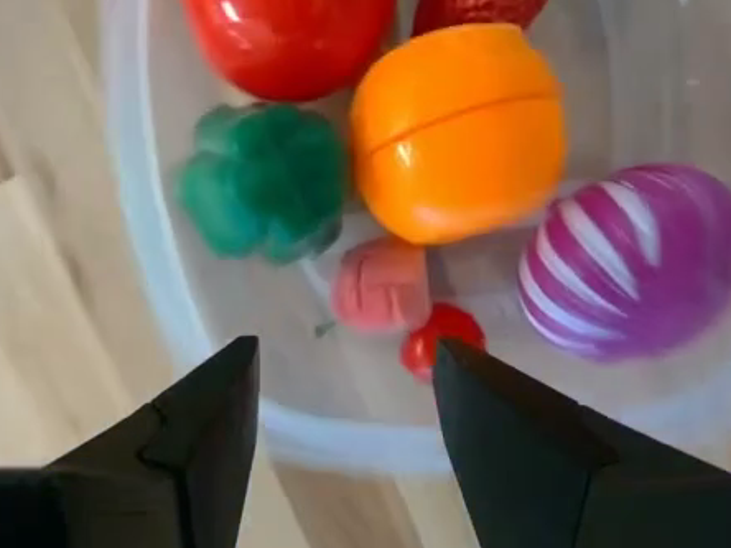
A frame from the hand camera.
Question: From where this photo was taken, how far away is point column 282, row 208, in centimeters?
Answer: 12.2 cm.

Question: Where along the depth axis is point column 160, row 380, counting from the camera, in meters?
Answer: 0.197 m.

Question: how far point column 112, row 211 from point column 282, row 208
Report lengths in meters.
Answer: 0.093 m.

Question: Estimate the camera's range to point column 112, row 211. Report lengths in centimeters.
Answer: 18.1 cm.

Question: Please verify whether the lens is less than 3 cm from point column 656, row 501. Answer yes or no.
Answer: No.

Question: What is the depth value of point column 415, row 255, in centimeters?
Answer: 16.0 cm.

